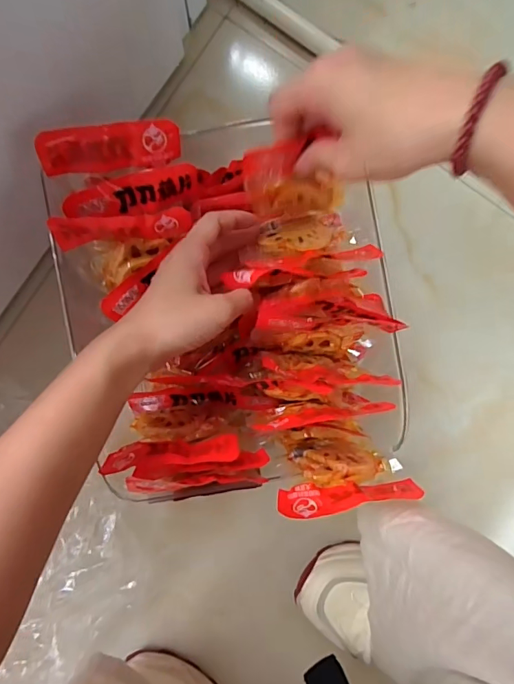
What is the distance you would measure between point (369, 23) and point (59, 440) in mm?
521

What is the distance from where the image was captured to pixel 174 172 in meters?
0.332

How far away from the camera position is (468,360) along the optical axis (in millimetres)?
483

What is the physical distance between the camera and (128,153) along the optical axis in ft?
1.072

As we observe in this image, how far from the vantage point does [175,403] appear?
15.74 inches

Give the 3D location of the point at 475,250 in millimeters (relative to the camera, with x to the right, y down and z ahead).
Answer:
(232, -96, 466)

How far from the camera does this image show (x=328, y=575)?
0.421 meters

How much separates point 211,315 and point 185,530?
11.74 inches

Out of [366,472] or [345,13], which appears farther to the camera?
[345,13]

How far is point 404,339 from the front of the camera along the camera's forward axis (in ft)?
1.617

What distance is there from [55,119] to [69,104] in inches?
0.90

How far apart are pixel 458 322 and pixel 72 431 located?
41.7cm

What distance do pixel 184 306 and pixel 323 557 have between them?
1.050 feet

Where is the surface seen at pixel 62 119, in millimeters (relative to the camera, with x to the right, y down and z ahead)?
(-186, -211, 417)

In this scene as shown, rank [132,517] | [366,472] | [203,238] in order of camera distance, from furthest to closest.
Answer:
[132,517], [366,472], [203,238]

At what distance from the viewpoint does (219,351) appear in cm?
40.9

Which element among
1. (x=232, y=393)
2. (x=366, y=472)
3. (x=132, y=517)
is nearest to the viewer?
(x=366, y=472)

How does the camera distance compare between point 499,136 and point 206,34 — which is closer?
point 499,136

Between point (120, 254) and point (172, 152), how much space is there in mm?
88

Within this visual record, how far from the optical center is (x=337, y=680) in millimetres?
319

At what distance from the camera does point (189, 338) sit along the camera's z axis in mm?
271

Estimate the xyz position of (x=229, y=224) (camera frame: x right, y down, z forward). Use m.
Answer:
(-0.021, -0.088, 0.327)
